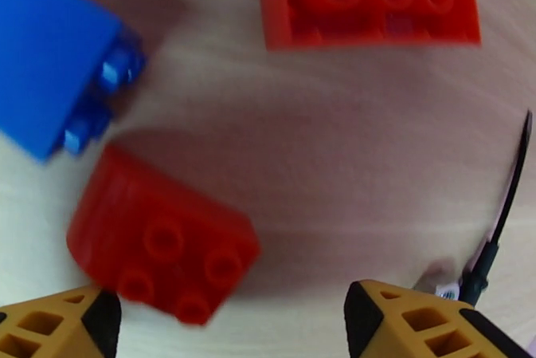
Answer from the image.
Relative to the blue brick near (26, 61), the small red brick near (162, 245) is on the right in the image.
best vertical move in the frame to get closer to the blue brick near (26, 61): up
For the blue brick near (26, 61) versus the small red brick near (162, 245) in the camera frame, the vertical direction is up.
